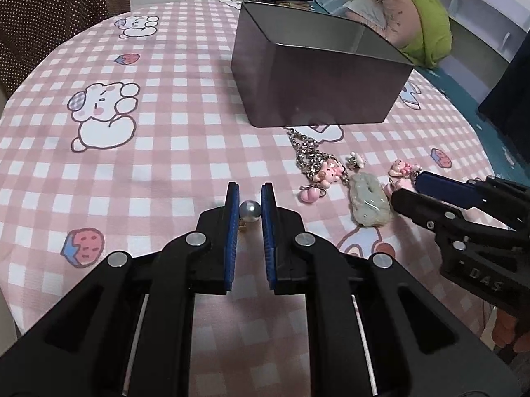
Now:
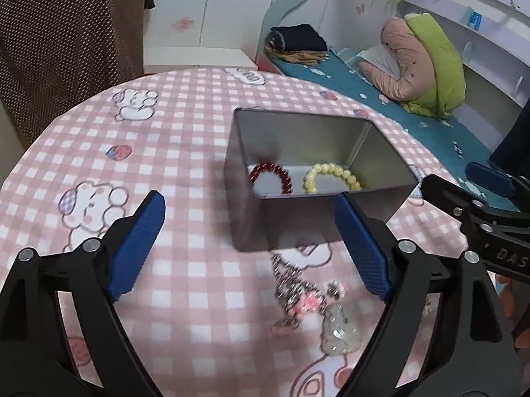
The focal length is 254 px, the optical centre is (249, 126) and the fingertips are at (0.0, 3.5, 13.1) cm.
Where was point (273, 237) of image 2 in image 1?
[286, 114]
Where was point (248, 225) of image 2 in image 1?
[265, 86]
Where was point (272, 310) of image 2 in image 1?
[297, 178]
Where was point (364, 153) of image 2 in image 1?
[363, 50]
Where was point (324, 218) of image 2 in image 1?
[334, 97]
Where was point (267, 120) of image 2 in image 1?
[276, 12]
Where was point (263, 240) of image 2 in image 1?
[277, 116]
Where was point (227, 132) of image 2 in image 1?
[230, 40]
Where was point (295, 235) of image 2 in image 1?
[307, 114]
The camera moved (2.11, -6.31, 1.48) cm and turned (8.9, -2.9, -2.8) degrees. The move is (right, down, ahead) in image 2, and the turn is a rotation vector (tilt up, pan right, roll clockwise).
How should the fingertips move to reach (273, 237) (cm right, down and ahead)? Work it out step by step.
In image 1: (286, 114)
Lens distortion: too large to triangulate
Depth ≈ 16.4 cm
Right of the camera ≈ 1.7 cm
Down from the camera ≈ 7.7 cm
From the fingertips = (right, down, depth) - fingertips = (1.7, 7.7, 16.4) - (0.0, 3.5, 13.1) = (1.7, 4.2, 3.3) cm
Between the fingers? no
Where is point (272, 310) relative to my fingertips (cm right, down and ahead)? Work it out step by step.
In image 1: (297, 178)
Lens distortion: too large to triangulate
Depth ≈ 13.6 cm
Right of the camera ≈ 1.6 cm
Down from the camera ≈ 12.2 cm
From the fingertips = (right, down, depth) - fingertips = (1.6, 12.2, 13.6) - (0.0, 3.5, 13.1) = (1.6, 8.7, 0.5) cm
Between the fingers? no
